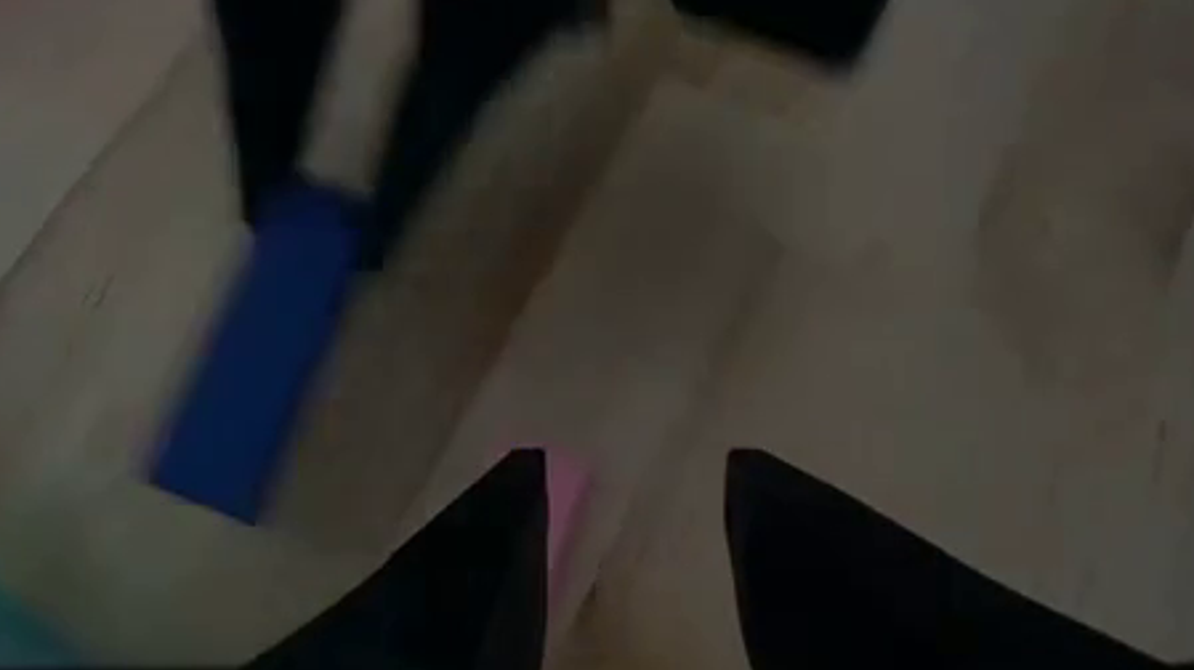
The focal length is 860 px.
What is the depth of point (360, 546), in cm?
19.8
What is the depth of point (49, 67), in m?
0.266
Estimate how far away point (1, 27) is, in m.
0.274
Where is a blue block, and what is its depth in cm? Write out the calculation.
Location: (230, 432)
Opposite edges: (200, 504), (334, 191)
Span in pixels = √((334 - 200)² + (504 - 191)²) = 340 px
True span ≈ 7.2 cm
Depth = focal length · true span / span in pixels = 860 · 7.2 / 340 = 18.2 cm
